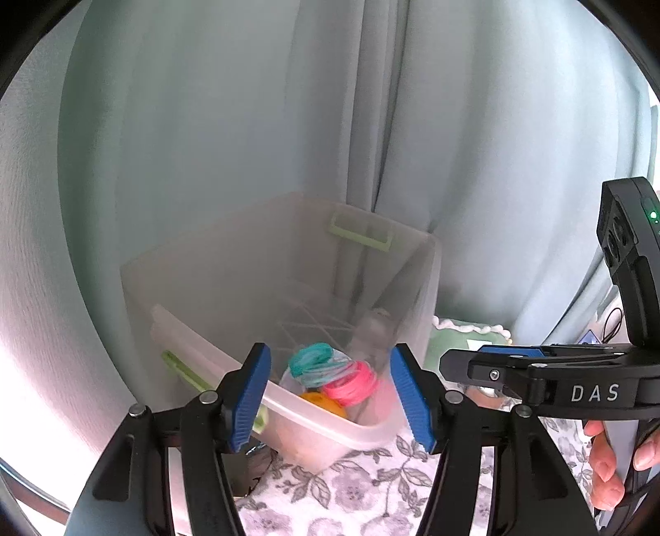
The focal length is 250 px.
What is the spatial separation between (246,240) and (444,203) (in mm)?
374

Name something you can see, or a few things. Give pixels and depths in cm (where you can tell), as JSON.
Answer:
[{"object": "pink coil", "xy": [351, 383], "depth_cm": 30.0}, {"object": "teal coil", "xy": [309, 356], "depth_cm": 32.0}, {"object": "translucent plastic container", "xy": [247, 268], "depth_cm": 46.0}, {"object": "clear bottle", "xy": [371, 334]}]

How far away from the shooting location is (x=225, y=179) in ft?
1.11

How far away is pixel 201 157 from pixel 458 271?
0.49 meters

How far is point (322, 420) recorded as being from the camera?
152 mm

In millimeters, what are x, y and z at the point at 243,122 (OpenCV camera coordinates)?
(-125, -238, 312)

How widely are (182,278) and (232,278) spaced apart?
0.12 metres

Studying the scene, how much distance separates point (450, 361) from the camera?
0.14m

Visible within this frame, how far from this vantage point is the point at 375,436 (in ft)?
0.48

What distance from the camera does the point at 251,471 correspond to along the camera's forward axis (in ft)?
0.92

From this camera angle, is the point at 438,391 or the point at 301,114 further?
the point at 301,114

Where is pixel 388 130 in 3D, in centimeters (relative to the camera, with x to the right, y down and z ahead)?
(11.7, -28.4, 40.8)

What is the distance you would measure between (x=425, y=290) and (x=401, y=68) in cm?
39.3

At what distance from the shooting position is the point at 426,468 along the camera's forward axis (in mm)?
296

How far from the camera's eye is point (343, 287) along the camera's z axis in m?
0.62

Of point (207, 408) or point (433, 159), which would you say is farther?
point (433, 159)

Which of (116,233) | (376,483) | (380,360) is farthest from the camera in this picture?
(380,360)

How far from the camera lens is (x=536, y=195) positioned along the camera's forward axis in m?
0.32
